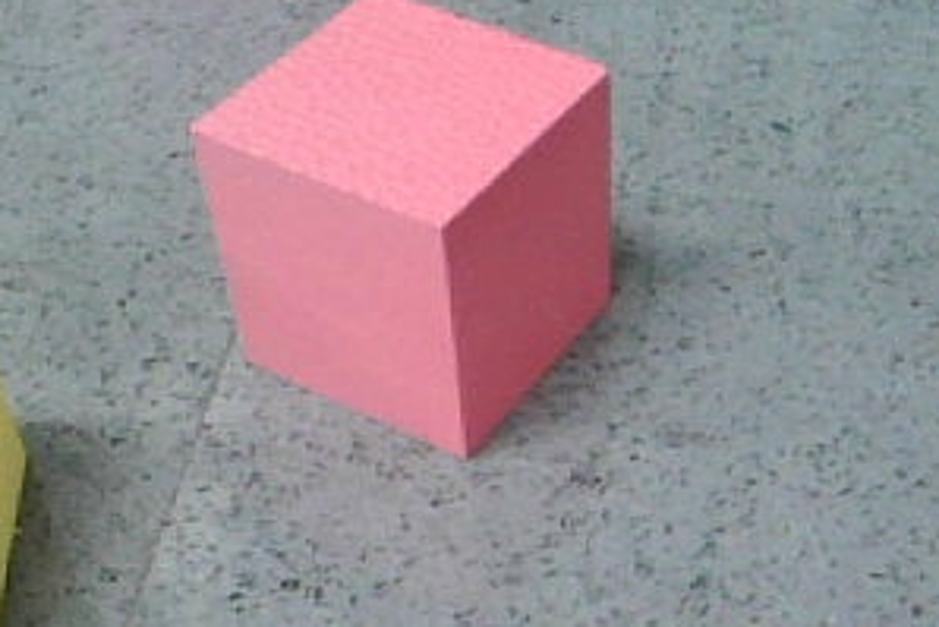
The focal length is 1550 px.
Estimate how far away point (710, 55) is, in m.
0.43
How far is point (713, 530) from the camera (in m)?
0.31
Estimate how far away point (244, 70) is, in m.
0.43
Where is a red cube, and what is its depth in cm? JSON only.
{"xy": [408, 174], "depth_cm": 29.1}
